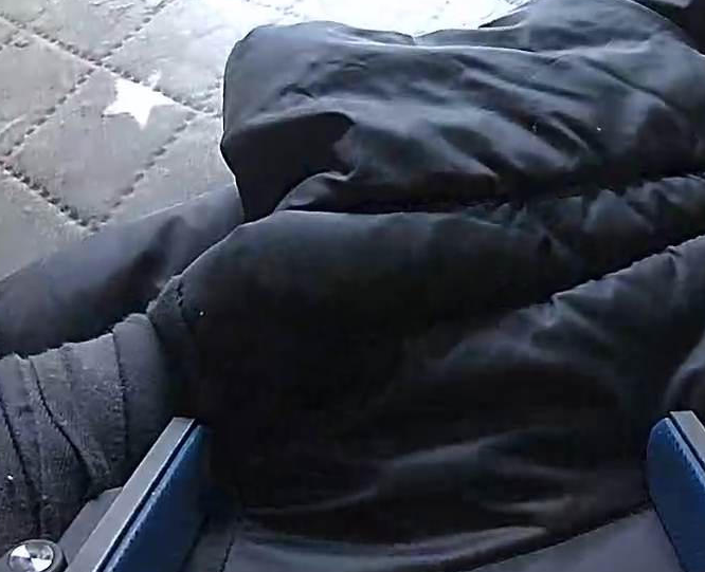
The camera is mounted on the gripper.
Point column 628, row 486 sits 13 centimetres from the camera.
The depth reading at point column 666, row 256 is 14 centimetres.
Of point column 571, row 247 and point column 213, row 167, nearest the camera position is point column 571, row 247.
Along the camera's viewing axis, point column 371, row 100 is 14 centimetres out.
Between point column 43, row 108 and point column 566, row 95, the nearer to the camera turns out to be point column 566, row 95.
